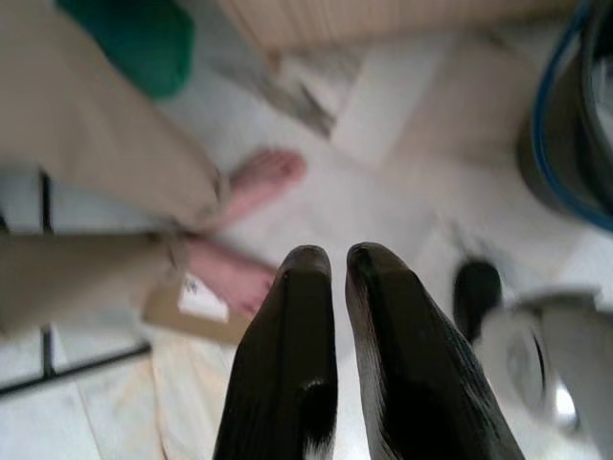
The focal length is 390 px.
Give me the depth of the marble floor at x=383, y=191. (in centimetres)
65.7
Which is further off, the point at x=206, y=184 or the point at x=281, y=101?
point at x=281, y=101
Quick one: depth of the point at x=535, y=132? (in centimetres)
38.4
Determine the distance from the point at x=535, y=132 to the point at x=415, y=193. (in centimetres)
26.8
Estimate the real-world distance between the marble floor at x=383, y=191 and the point at x=281, y=101. (in centimetres)
24.8
The point at x=525, y=322 and the point at x=276, y=126: which one is nearer to the camera?
point at x=525, y=322
distance from the point at x=420, y=97 to the point at x=206, y=184? (in centimetres)
38.8
